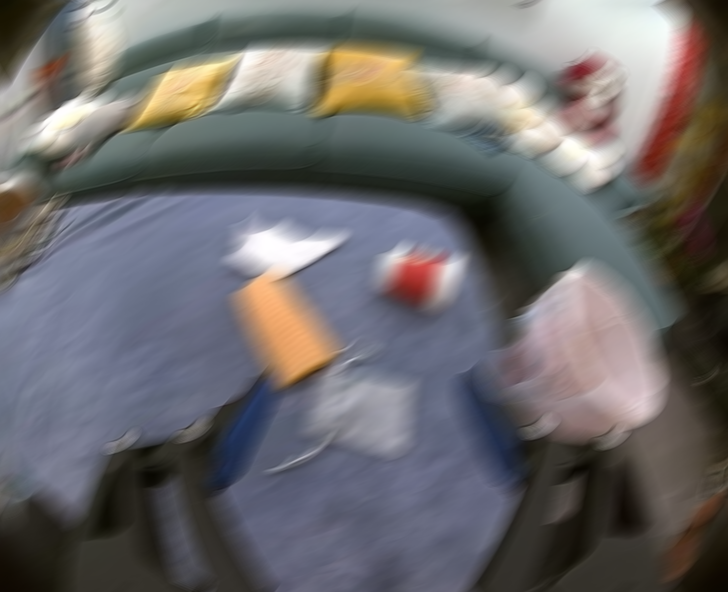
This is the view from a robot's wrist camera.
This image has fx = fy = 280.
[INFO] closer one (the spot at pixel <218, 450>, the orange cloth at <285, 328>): The spot at pixel <218, 450>
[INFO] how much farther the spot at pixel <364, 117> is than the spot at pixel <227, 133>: 128 mm
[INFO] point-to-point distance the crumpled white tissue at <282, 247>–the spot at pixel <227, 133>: 726 mm
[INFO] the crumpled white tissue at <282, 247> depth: 369 mm
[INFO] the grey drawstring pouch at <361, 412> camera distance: 256 mm
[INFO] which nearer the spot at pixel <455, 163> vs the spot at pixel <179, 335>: The spot at pixel <179, 335>
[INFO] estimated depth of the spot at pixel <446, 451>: 246 mm
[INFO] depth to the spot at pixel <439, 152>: 849 mm
